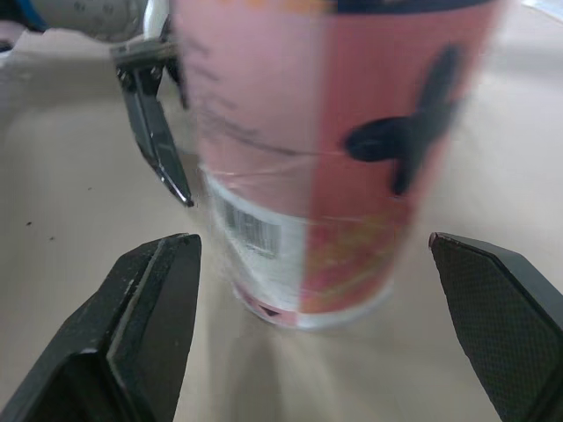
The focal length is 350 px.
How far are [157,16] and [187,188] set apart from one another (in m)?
0.10

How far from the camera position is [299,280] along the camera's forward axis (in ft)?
0.30

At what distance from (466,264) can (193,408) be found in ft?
0.26

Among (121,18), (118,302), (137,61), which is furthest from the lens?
(121,18)

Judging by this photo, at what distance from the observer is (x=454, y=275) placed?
0.09 m

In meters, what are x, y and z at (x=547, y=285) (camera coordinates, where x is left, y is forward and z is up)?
(-0.052, 0.067, -0.015)

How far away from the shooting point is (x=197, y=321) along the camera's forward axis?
0.351 ft

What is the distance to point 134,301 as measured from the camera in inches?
2.47

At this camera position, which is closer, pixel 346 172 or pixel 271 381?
pixel 346 172

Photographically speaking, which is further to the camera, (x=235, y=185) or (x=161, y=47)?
(x=161, y=47)

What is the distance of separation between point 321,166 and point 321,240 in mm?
21

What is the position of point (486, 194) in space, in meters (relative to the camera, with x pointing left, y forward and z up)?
(-0.089, 0.148, 0.007)

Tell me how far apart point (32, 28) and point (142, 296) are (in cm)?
27.7

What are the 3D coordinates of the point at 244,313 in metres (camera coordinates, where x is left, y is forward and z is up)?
(0.012, 0.109, -0.032)

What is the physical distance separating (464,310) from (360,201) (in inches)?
1.60

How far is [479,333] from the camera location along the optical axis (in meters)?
0.08

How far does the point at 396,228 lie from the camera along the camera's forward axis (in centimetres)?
8.5

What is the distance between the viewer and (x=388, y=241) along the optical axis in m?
0.09

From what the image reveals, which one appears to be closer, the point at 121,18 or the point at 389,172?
the point at 389,172

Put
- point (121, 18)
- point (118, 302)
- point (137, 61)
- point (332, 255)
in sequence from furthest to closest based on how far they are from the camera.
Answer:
point (121, 18)
point (137, 61)
point (332, 255)
point (118, 302)

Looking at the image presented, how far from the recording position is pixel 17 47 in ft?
0.85

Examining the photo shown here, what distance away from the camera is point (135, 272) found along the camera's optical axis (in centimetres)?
6.9
